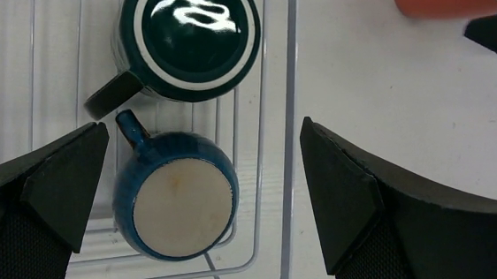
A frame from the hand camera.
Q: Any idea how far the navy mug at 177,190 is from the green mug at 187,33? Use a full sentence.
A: Between the navy mug at 177,190 and the green mug at 187,33, the distance is 95 mm.
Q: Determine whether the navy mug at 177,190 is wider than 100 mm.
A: no
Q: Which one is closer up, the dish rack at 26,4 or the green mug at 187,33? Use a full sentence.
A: In the depth comparison of the dish rack at 26,4 and the green mug at 187,33, the closer one is the green mug.
